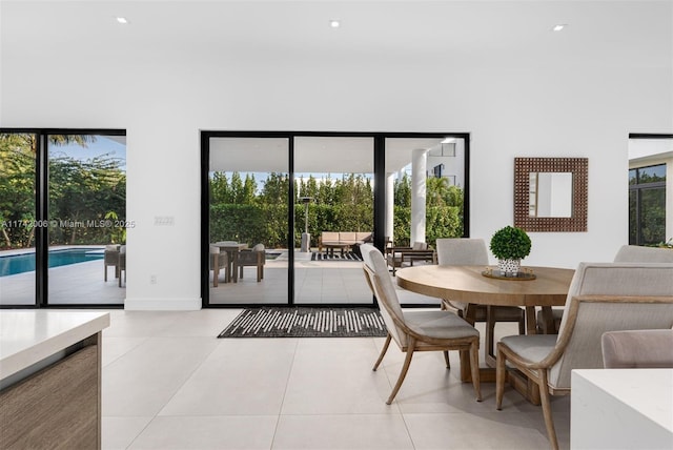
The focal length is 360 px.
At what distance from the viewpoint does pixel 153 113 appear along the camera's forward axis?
439cm

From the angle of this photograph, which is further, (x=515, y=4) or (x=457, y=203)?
(x=457, y=203)

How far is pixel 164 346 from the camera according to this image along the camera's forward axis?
10.6 ft

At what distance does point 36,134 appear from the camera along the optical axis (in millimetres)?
4449

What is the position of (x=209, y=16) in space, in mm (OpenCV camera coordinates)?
(-1166, -1921, 3320)

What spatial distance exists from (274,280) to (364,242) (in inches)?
49.4

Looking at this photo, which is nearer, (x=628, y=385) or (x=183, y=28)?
(x=628, y=385)

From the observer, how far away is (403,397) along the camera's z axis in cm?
232

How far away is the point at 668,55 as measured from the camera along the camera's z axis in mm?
4086

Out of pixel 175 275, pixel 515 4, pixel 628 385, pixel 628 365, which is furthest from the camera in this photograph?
pixel 175 275

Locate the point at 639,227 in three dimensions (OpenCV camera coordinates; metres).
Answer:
(4.01, 0.03, 4.77)

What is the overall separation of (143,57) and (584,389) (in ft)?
16.3

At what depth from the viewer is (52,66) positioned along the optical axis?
4332 millimetres

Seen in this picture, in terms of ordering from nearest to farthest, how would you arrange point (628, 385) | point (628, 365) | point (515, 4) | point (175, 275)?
point (628, 385) → point (628, 365) → point (515, 4) → point (175, 275)

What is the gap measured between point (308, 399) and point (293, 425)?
0.96 feet

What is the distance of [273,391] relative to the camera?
7.89 feet

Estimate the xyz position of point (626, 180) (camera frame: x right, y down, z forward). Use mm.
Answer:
(3570, -551, 4445)

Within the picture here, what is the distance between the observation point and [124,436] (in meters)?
1.92

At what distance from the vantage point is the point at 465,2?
10.2 feet

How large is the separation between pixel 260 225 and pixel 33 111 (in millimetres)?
3036

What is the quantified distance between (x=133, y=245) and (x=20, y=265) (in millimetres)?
1478

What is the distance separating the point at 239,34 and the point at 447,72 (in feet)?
8.15

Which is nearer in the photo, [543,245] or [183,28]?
[183,28]
